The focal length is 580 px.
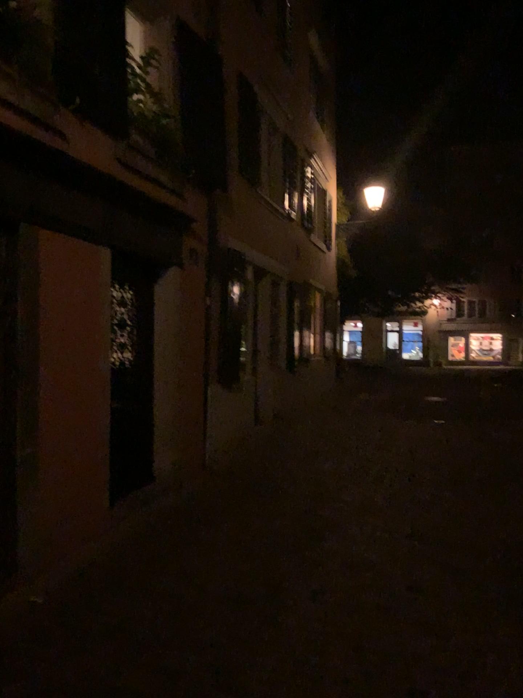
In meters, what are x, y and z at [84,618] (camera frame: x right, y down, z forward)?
(-0.91, 1.43, 3.00)

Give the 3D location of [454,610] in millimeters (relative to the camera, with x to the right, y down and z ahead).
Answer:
(1021, 1414, 3055)

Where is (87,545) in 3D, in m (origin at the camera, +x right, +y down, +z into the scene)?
(-1.17, 1.37, 3.92)

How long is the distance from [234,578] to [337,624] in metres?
0.76

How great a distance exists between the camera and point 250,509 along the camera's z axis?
4.68 metres

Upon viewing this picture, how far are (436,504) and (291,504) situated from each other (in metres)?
1.18

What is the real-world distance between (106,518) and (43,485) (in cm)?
87

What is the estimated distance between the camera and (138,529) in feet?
13.8

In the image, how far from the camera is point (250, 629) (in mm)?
2939

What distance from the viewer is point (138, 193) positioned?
185 inches

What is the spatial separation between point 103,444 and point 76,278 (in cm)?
124

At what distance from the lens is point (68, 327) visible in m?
3.87

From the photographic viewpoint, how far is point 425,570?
11.6ft

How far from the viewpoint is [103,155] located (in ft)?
13.8

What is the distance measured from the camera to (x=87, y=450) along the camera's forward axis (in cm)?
410

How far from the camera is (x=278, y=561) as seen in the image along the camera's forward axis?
371cm

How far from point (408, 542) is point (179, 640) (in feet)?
5.95
